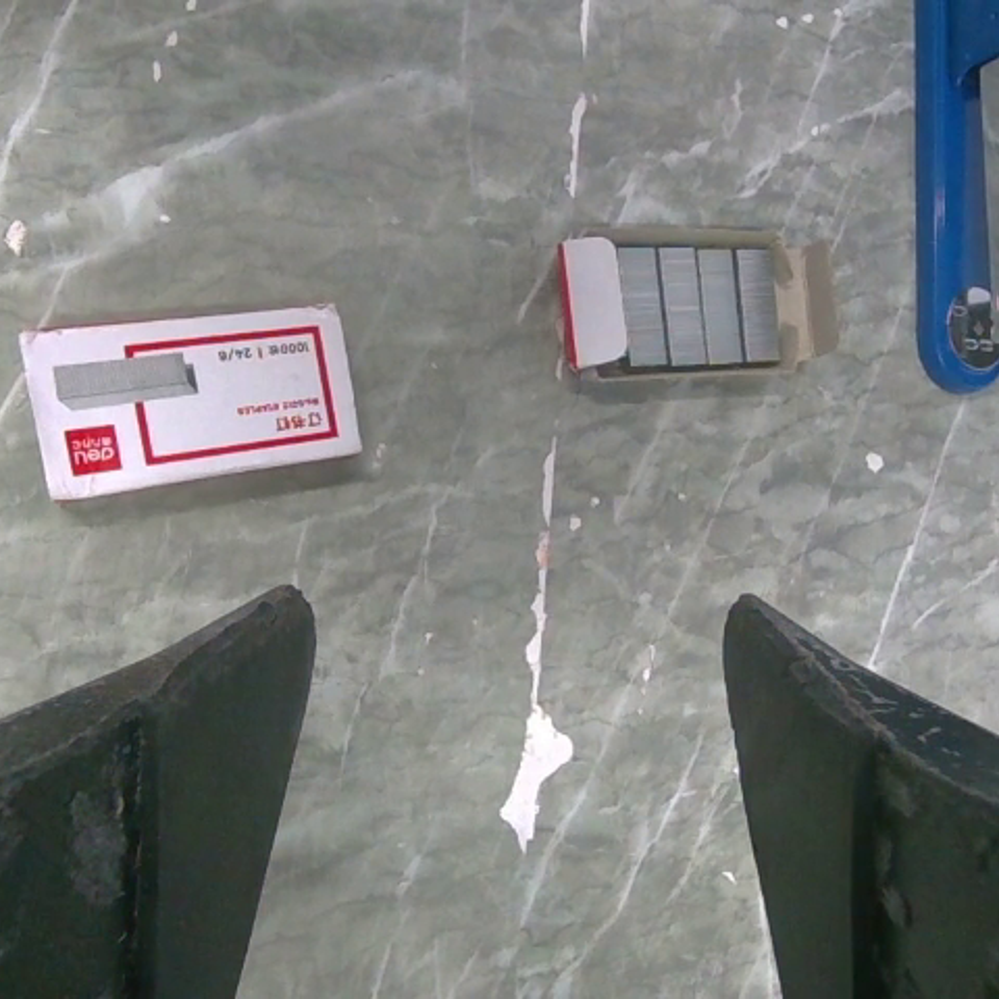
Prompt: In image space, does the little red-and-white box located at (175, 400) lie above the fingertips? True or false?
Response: True.

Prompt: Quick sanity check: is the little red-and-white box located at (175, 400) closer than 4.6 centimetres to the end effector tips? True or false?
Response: False.

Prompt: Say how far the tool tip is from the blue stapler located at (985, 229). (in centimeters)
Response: Roughly 24.1 centimetres.

